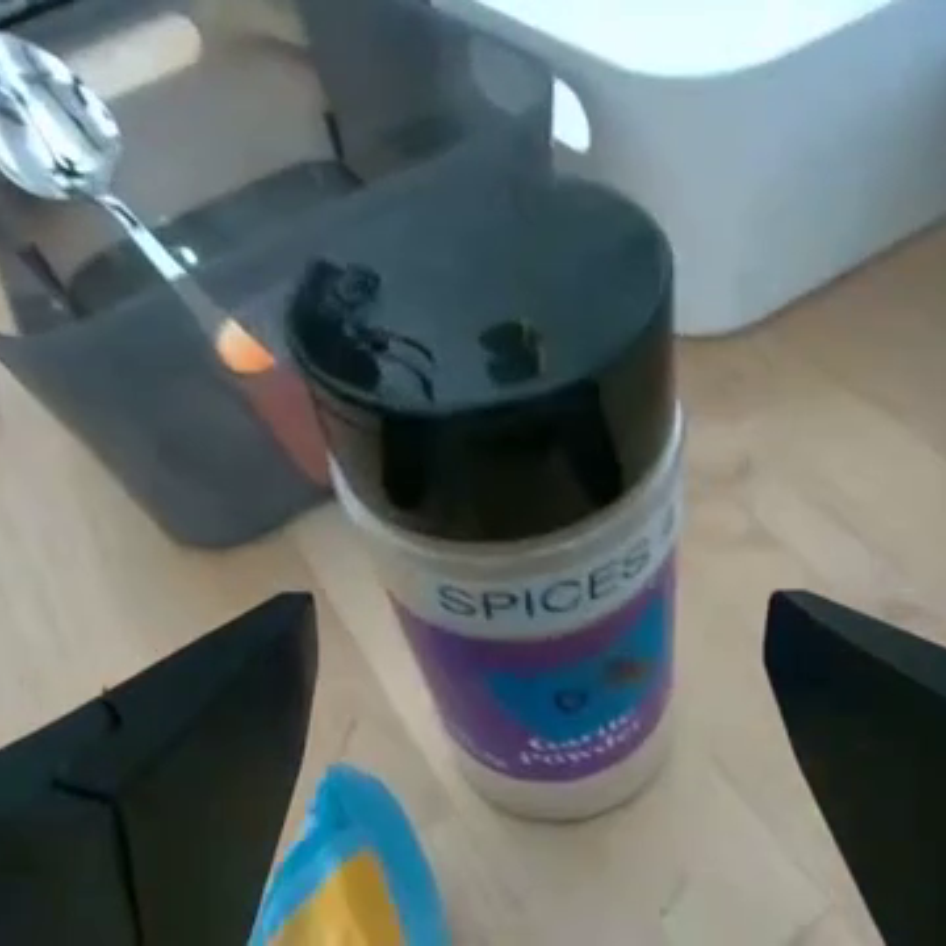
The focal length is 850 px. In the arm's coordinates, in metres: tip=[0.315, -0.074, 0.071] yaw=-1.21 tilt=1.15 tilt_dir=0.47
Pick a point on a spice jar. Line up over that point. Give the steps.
Spice jar: at (518, 500)
Spot straight below the gripper: (537, 624)
Gap right in the picture ≈ 0.000 m
Gap up in the picture ≈ 0.004 m
Picture right, in the arm's axes = (cos(yaw), sin(yaw)) = (cos(-1.21), sin(-1.21)) = (0.353, -0.936)
Picture up, in the arm's axes = (-sin(yaw), cos(yaw)) = (0.936, 0.353)
Move = gap right * picture right + gap up * picture up = 0.000 * (0.353, -0.936) + 0.004 * (0.936, 0.353) = (0.004, 0.001) m
Goal = tip + move = (0.315, -0.074) + (0.004, 0.001) = (0.319, -0.073) m
Length of the move = sqrt(0.004^2 + 0.001^2) = 0.004 m
Lined up before the move (within 0.02 m)? 0.004 < 0.02, so yes
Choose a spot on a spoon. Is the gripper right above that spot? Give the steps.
Spoon: at (45, 116)
Spot straight below the gripper: (537, 624)
Gap right in the picture ≈ -0.150 m
Gap up in the picture ≈ 0.217 m
Picture right, in the arm's axes = (cos(yaw), sin(yaw)) = (cos(-1.21), sin(-1.21)) = (0.353, -0.936)
Picture up, in the arm's axes = (-sin(yaw), cos(yaw)) = (0.936, 0.353)
Move = gap right * picture right + gap up * picture up = -0.150 * (0.353, -0.936) + 0.217 * (0.936, 0.353) = (0.150, 0.217) m
Goal = tip + move = (0.315, -0.074) + (0.150, 0.217) = (0.465, 0.143) m
Length of the move = sqrt(0.150^2 + 0.217^2) = 0.264 m
Lined up (within 0.02 m)? 0.264 >= 0.02, so no
